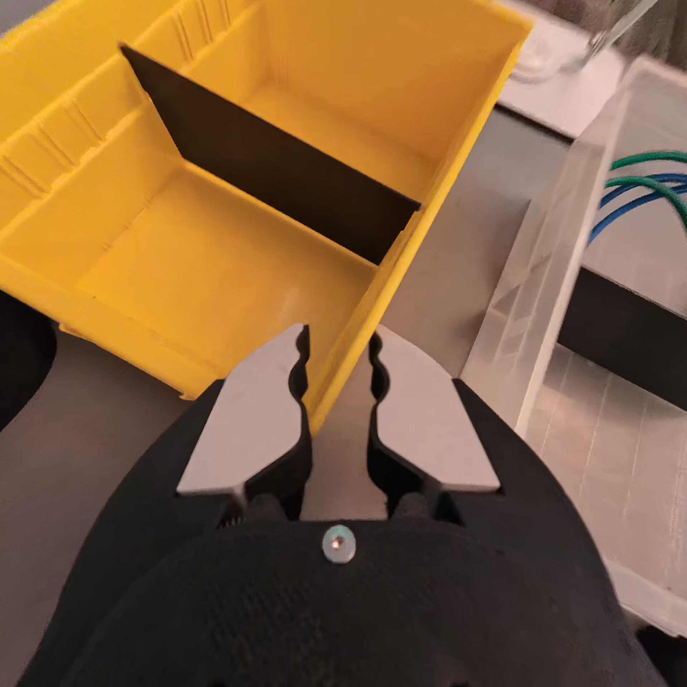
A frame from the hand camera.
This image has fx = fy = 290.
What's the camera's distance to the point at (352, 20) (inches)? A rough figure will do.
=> approx. 8 in
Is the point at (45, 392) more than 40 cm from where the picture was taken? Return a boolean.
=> false
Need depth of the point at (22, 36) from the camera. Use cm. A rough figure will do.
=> approx. 14 cm
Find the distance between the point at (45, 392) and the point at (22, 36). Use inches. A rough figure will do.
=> approx. 7 in
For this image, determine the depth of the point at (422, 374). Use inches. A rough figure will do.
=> approx. 4 in
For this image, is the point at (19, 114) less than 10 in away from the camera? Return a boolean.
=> true
